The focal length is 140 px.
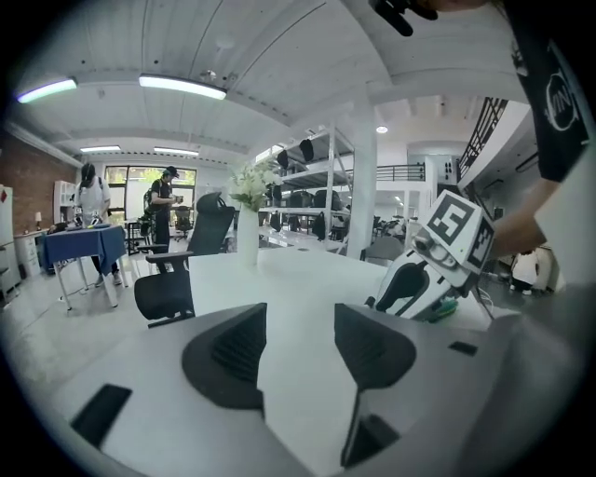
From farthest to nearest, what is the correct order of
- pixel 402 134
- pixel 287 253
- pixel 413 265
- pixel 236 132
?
pixel 402 134, pixel 236 132, pixel 287 253, pixel 413 265

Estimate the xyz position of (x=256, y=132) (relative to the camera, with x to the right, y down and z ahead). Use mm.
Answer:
(-1033, -2452, 2773)

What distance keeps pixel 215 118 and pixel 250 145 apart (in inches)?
53.76

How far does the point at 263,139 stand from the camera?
299.5cm

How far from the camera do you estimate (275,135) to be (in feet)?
8.823

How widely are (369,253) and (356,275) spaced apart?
128.4 centimetres

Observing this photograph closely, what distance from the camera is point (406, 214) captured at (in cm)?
487.2

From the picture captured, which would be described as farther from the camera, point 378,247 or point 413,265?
point 378,247

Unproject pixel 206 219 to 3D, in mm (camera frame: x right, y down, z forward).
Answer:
(-710, -135, 940)

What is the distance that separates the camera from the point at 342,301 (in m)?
0.281

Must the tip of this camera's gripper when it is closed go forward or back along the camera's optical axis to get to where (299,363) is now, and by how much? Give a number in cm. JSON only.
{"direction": "forward", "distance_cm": 2.5}

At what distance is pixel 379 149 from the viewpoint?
5.263m

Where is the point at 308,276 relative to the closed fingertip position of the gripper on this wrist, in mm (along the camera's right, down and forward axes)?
(16, 62, 296)

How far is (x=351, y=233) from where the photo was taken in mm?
1624

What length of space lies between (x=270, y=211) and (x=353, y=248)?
1.229 m

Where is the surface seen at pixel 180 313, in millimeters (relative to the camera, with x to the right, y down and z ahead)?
(-702, 445, 611)

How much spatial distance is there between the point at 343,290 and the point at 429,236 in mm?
236

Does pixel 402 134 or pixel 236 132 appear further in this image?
pixel 402 134

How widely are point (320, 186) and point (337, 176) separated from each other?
0.631 meters

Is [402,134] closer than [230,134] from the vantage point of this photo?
No

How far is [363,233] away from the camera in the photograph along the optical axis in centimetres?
152.2

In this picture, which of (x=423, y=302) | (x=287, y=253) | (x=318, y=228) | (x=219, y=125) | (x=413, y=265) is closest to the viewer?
(x=423, y=302)

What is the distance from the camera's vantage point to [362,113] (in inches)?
53.08

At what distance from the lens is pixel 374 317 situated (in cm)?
6.8

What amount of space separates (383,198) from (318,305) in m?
6.963

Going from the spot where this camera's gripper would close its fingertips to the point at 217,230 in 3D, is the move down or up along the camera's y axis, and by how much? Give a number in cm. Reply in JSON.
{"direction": "up", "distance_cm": 9.8}

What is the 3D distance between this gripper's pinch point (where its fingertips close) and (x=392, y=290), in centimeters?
16.1
